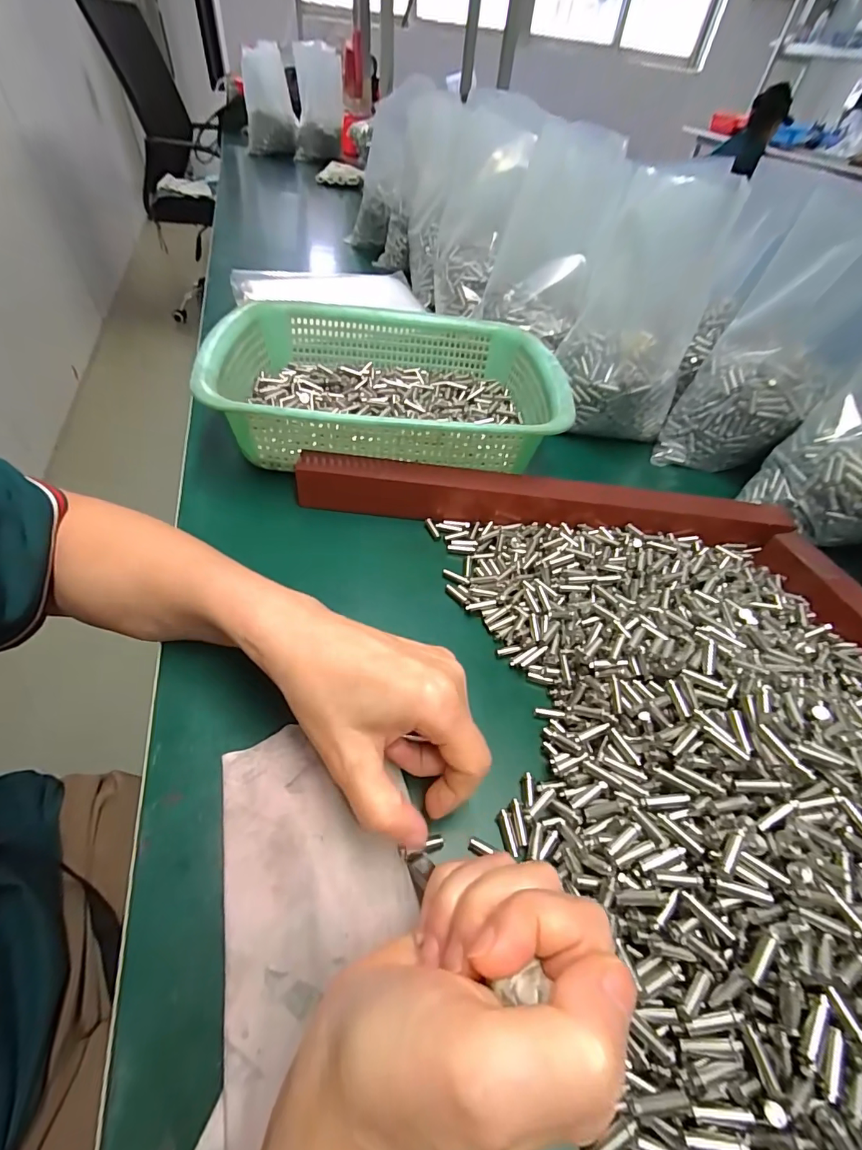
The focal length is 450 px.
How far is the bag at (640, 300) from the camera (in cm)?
43.7
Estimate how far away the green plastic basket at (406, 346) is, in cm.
41.7
